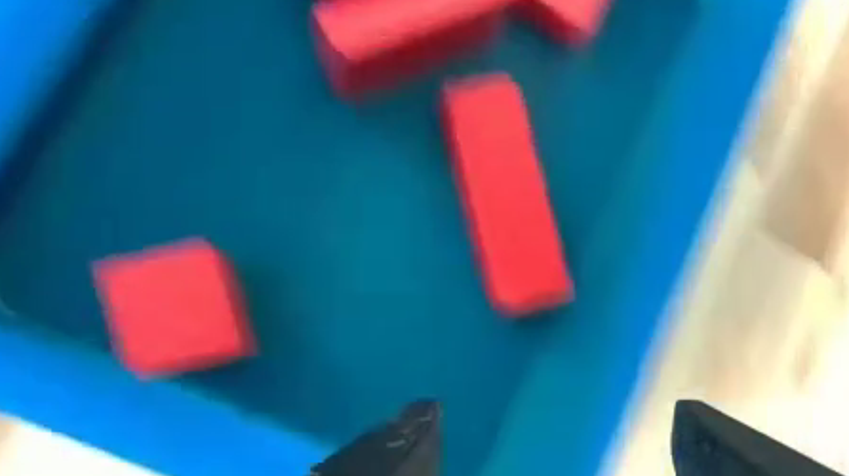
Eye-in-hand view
<question>Suppose someone mistakenly exchanged the positions of the red oblong block near [507, 193] and the red cube near [172, 307]. Would the red cube near [172, 307] end up on the left or right of the red oblong block near [507, 193] from this camera's view?
1) left 2) right</question>
<answer>2</answer>
<question>Asked which side of the red cube near [172, 307] the red oblong block near [507, 193] is on, which answer would be a lie, right or left?
1) left 2) right</question>
<answer>1</answer>
<question>If y increases upward from the bottom of the image, is the y of the red cube near [172, 307] minus the y of the red oblong block near [507, 193] negative or positive?
1) negative 2) positive</question>
<answer>1</answer>
